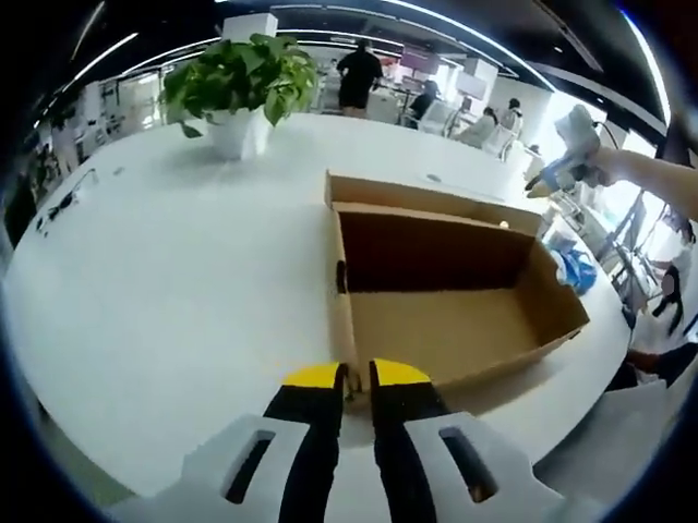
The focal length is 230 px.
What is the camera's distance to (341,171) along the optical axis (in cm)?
46.4

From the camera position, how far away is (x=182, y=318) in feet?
0.607

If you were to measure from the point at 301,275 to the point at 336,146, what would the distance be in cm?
45.3

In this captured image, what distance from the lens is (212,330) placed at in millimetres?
187

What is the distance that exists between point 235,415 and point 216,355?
6.0cm

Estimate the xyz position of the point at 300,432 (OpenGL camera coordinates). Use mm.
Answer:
(-17, -52, -53)

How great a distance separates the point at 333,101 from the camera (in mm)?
2467

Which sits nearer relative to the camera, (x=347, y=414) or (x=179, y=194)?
(x=347, y=414)

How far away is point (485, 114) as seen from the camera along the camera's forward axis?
7.737 ft

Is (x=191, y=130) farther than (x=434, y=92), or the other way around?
(x=434, y=92)

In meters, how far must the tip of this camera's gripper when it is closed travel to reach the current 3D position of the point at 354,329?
0.097

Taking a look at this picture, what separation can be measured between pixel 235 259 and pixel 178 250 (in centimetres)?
9.5

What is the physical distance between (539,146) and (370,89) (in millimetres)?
3695

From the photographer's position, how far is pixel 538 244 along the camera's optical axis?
25.5 centimetres

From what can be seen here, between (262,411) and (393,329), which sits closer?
(262,411)

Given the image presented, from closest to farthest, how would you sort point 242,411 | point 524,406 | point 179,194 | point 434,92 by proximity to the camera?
1. point 242,411
2. point 524,406
3. point 179,194
4. point 434,92

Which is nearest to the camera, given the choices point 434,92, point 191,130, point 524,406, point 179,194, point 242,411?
point 242,411

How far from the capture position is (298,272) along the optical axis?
25.9 cm

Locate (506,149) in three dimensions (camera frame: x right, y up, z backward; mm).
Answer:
(2156, 1581, -2539)

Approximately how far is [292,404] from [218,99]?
479 mm

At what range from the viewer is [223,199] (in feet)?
1.088

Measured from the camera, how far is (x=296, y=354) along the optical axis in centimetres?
19.3

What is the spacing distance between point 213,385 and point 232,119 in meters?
0.461

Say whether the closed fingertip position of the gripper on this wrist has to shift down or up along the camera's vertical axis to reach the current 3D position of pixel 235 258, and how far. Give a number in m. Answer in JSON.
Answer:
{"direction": "up", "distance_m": 0.051}

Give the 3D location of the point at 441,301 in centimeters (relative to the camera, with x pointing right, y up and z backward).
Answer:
(10.2, -5.1, -26.4)

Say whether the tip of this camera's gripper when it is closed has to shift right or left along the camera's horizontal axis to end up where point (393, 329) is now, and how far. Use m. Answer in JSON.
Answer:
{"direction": "right", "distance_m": 0.039}

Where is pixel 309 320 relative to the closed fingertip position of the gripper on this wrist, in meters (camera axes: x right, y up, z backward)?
(-0.045, -0.011, -0.095)
